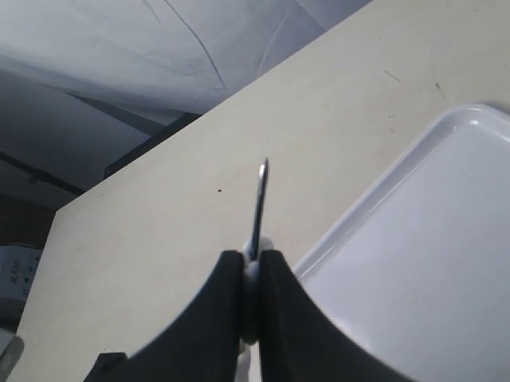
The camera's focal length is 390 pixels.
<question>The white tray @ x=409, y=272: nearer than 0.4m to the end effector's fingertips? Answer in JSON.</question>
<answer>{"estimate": true}</answer>
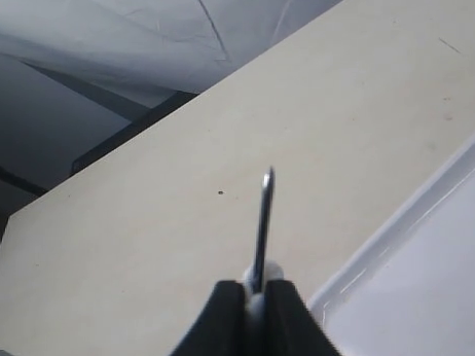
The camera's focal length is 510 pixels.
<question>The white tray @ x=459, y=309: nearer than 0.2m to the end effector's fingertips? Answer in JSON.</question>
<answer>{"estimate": false}</answer>
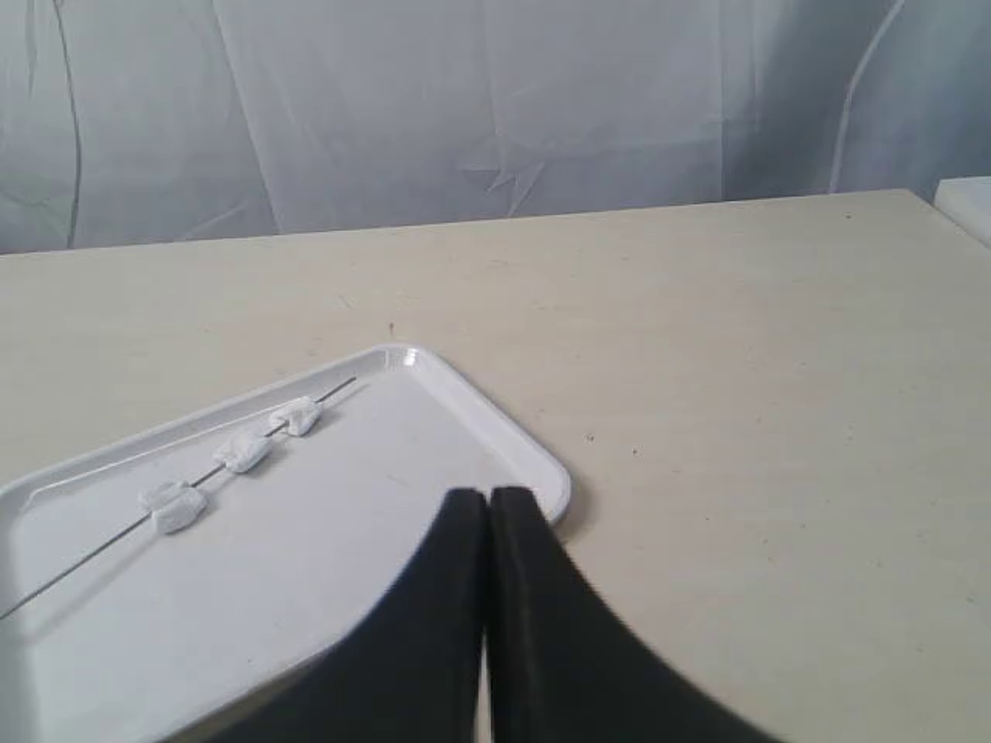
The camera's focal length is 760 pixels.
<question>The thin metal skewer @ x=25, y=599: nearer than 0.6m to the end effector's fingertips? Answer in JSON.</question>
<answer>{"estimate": true}</answer>
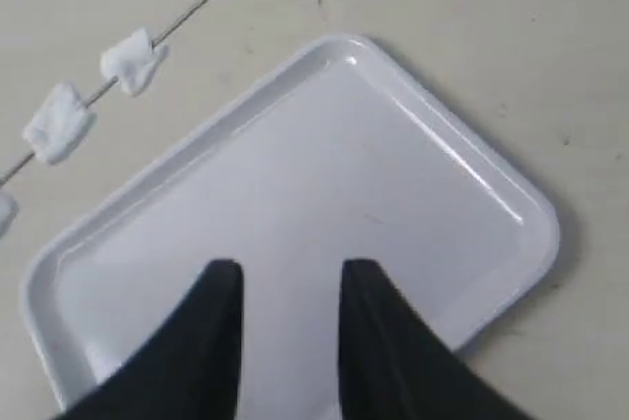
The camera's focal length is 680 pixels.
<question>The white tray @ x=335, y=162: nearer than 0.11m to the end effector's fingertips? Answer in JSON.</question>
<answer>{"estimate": false}</answer>
